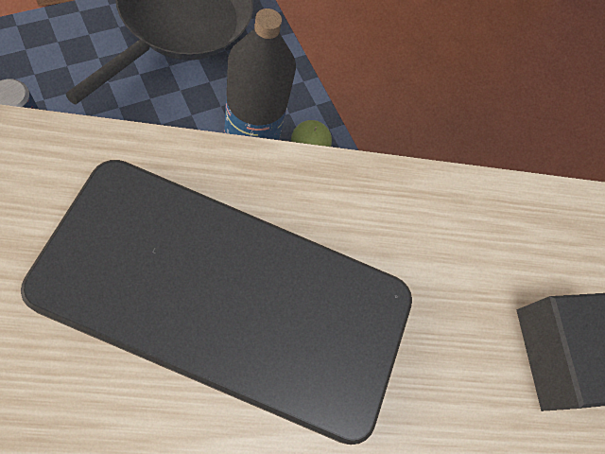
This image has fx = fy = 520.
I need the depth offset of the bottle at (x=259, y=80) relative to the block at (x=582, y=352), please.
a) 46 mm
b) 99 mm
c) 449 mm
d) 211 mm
c
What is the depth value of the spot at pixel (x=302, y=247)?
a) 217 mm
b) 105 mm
a
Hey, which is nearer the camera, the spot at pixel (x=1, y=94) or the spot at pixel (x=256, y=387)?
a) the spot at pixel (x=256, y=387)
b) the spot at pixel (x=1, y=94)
a
